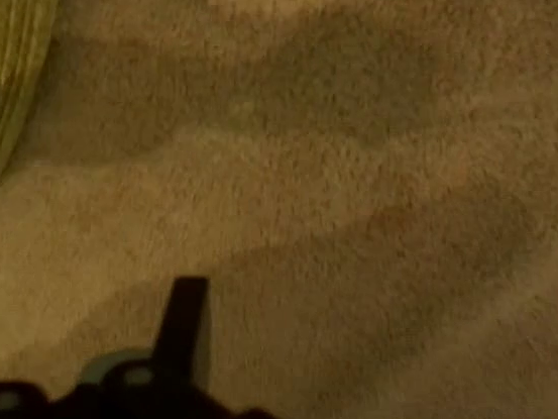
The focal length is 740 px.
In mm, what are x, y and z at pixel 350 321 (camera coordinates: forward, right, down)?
(300, 29, 46)

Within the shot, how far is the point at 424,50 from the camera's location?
25.7 centimetres

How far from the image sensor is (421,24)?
0.253 m

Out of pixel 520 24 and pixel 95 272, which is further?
pixel 95 272

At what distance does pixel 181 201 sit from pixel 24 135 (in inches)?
2.47

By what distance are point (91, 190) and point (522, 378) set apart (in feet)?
0.625

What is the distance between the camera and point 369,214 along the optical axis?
28.1 cm

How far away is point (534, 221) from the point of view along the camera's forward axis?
0.279m

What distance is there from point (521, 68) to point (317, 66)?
7.0 cm

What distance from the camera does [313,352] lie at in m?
0.307

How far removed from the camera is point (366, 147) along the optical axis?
0.271 m

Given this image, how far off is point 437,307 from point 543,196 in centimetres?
5.9

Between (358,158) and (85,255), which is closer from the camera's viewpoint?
(358,158)

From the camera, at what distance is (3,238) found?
29.3cm

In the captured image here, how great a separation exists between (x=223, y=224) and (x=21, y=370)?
0.115 metres

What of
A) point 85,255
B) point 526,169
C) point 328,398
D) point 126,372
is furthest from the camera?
point 328,398

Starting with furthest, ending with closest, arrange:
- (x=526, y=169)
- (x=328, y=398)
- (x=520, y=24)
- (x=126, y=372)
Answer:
(x=328, y=398)
(x=526, y=169)
(x=520, y=24)
(x=126, y=372)

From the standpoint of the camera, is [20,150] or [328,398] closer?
[20,150]

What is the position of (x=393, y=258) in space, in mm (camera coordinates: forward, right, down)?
(288, 44, 19)

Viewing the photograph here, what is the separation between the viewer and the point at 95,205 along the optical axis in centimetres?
28.5

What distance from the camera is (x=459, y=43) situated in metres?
0.255

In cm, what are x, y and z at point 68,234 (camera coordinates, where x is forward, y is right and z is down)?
(29.1, -8.3, 1.0)

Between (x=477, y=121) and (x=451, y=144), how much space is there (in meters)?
0.012
